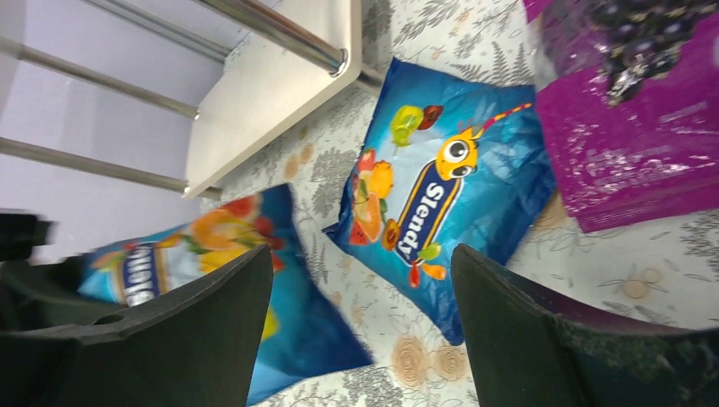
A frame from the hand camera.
- Which direction, left or right, aligns the end effector with the magenta bag at pixel x=625, y=61?
- Right, no doubt.
- left or right of the jaws: the blue candy bag at pixel x=450, y=186
- Right, that's it.
- how far forward must the claw go to be level with the blue candy bag at pixel x=450, y=186
- 0.104 m more.
